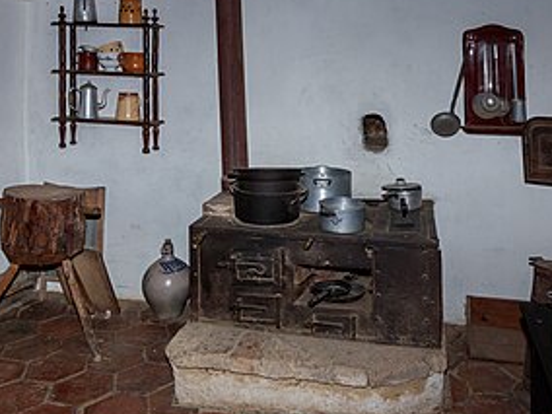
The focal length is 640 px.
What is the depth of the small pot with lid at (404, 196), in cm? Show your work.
Edge pixels: (382, 196), (422, 196)
Actual size ≈ 19.7 cm
Apparent size = 422 - 382 = 40 px
Distance from the camera = focal length × actual size / apparent size = 640 × 19.7 / 40 = 315.2 cm
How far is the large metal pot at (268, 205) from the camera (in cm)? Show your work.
Edge pixels: (231, 194), (305, 195)
Actual size ≈ 33.2 cm
Apparent size = √((305 - 231)² + (195 - 194)²) = 74 px
Distance from the camera = focal length × actual size / apparent size = 640 × 33.2 / 74 = 287.1 cm
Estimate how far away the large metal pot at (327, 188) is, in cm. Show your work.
Edge pixels: (302, 182), (351, 182)
Actual size ≈ 25.5 cm
Apparent size = 351 - 302 = 49 px
Distance from the camera = focal length × actual size / apparent size = 640 × 25.5 / 49 = 333.1 cm
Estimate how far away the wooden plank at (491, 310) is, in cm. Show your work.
Edge pixels: (465, 309), (521, 315)
Actual size ≈ 31.0 cm
Apparent size = √((521 - 465)² + (315 - 309)²) = 56 px
Distance from the camera = focal length × actual size / apparent size = 640 × 31.0 / 56 = 354.3 cm
